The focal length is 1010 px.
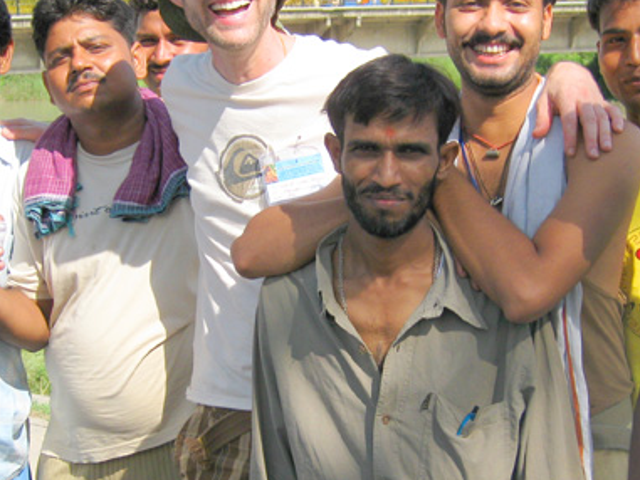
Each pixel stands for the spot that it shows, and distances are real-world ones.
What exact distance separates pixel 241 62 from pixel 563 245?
1.16m

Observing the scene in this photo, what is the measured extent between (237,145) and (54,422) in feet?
3.78

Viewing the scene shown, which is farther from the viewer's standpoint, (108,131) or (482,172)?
(108,131)

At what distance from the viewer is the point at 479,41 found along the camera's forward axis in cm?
265

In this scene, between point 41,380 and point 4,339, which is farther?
point 41,380

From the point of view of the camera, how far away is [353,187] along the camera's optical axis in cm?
249

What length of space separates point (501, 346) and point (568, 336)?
18 cm

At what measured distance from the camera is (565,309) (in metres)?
2.56

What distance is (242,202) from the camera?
2.96 metres

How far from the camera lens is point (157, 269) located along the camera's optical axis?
3.25 metres

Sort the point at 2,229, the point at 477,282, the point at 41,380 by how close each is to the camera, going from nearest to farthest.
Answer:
the point at 477,282 < the point at 2,229 < the point at 41,380

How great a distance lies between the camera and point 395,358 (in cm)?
248

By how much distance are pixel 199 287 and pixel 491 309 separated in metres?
1.01

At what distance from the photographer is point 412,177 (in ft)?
8.11

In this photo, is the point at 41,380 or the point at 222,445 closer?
the point at 222,445

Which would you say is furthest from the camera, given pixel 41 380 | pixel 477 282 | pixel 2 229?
pixel 41 380

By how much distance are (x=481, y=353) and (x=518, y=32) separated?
0.83 m

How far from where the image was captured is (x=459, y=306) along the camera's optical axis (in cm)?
248

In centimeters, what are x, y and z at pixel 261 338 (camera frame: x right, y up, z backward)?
(-16, -26, -266)

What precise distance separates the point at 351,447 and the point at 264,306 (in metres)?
0.43

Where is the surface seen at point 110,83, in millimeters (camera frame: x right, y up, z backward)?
(-686, 513, -3267)

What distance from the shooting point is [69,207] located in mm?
3239

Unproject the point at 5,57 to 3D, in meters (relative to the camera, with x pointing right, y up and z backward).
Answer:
(-1.15, 0.67, -3.63)
